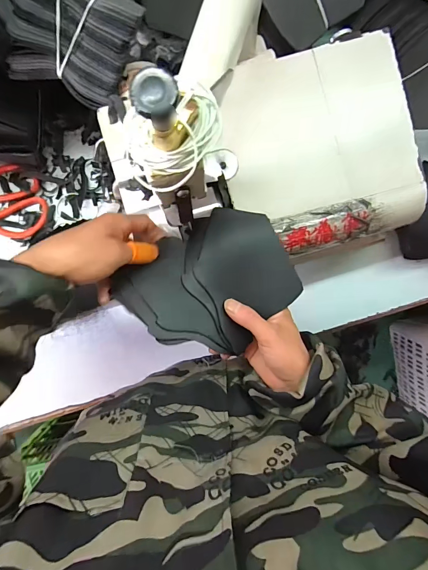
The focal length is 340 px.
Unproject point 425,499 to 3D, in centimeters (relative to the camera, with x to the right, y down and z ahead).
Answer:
(15.7, 15.9, 25.0)

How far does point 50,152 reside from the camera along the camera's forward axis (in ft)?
1.69

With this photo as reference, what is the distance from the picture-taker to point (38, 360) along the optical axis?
54.7cm

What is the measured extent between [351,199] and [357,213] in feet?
0.06

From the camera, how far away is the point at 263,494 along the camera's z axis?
246 mm

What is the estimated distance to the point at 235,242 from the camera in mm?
373

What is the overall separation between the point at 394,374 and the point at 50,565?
1.40m

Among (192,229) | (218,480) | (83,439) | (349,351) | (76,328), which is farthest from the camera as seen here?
(349,351)

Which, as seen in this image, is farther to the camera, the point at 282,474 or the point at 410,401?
the point at 410,401

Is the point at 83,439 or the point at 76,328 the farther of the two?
the point at 76,328

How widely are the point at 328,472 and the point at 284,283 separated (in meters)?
0.18

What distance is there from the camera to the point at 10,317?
0.26 metres

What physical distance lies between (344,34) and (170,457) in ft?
1.57

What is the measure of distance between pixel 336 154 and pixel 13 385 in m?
0.41

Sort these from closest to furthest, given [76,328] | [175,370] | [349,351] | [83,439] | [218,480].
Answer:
1. [218,480]
2. [83,439]
3. [175,370]
4. [76,328]
5. [349,351]

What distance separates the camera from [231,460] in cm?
28.1

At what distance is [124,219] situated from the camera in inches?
12.86

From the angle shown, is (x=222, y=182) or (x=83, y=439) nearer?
(x=83, y=439)

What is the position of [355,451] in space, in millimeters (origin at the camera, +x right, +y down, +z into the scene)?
(145, 171, 345)

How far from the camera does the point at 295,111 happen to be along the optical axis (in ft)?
1.25

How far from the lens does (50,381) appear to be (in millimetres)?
545

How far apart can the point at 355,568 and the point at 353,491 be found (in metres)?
0.04

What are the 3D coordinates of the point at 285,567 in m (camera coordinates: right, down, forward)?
(0.039, 0.155, 0.185)
